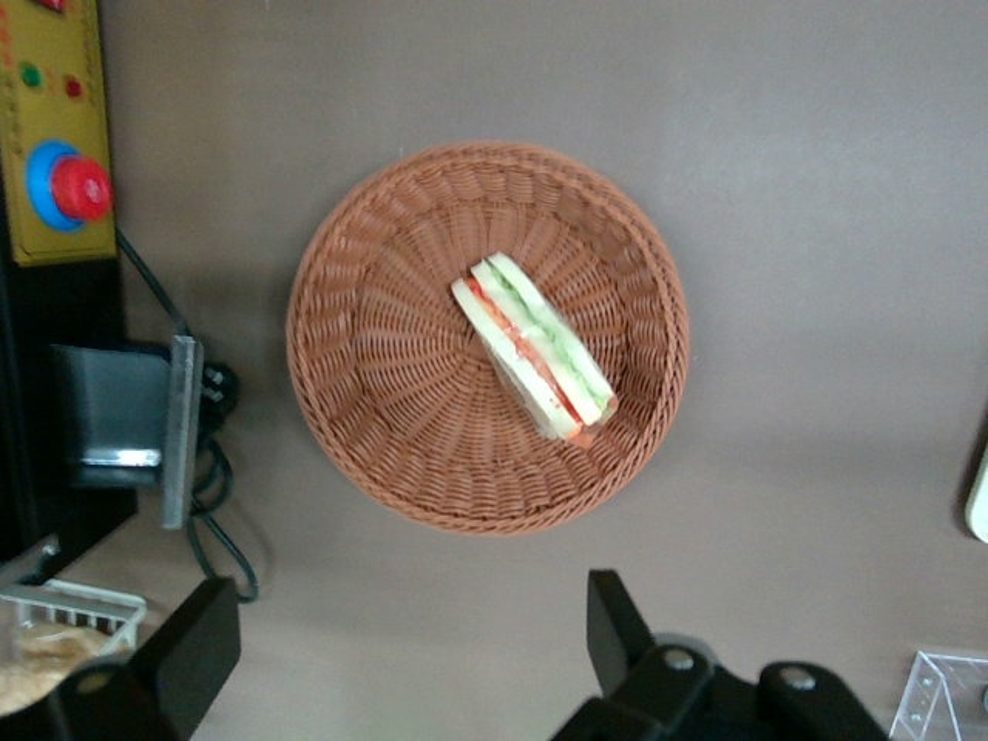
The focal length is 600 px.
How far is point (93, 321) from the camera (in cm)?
45.5
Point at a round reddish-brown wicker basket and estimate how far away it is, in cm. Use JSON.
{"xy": [371, 417], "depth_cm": 49.5}
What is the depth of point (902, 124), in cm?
43.3
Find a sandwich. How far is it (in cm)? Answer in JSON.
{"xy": [536, 348], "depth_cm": 39.5}
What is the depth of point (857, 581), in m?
0.535
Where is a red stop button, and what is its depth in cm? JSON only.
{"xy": [62, 186], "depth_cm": 38.7}
